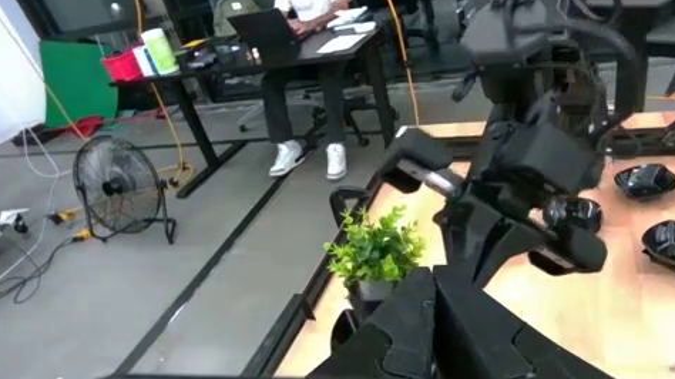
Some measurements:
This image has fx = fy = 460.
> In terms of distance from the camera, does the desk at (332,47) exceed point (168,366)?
yes
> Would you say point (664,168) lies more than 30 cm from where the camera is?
yes
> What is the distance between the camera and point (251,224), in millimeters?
2350 mm
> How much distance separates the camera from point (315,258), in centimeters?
198.3 cm
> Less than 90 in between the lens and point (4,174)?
no
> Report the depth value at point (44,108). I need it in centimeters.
420.3 cm
